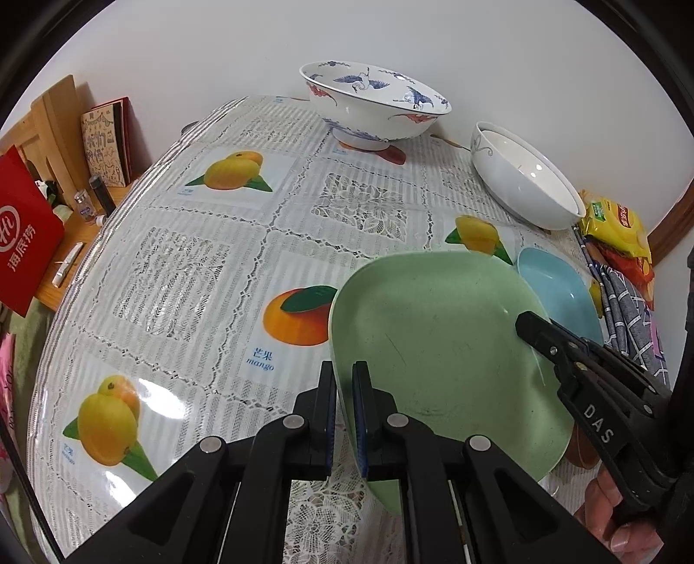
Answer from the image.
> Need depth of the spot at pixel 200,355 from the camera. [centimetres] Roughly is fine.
Somewhere near 14 cm.
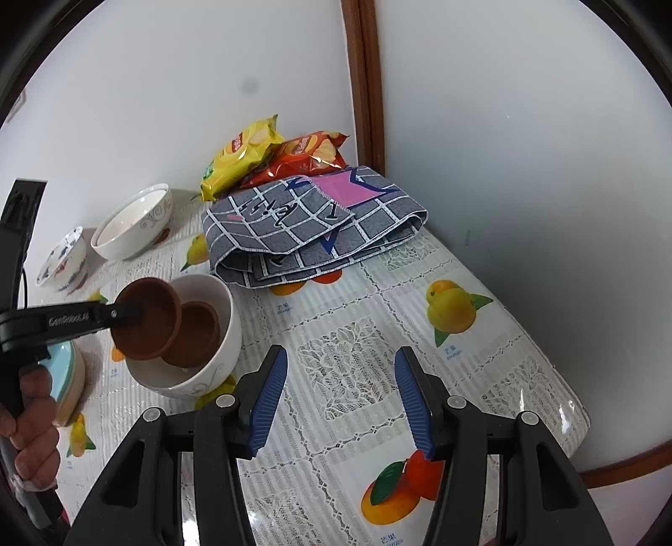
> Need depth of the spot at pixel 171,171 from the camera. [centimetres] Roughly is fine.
Somewhere near 43 cm.
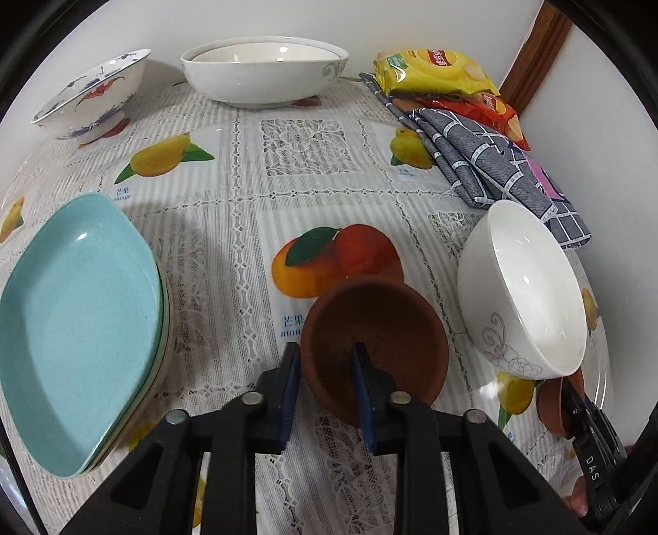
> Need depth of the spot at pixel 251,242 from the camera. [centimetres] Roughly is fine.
Somewhere near 15 cm.
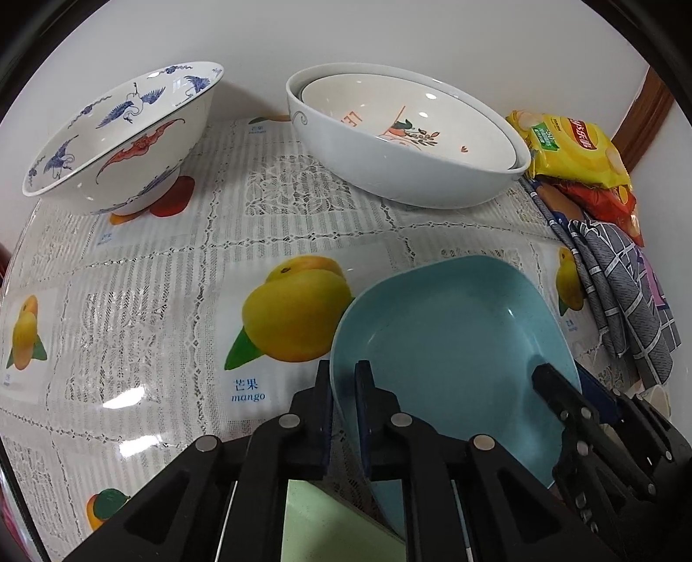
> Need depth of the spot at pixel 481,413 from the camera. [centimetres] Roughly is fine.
Somewhere near 13 cm.
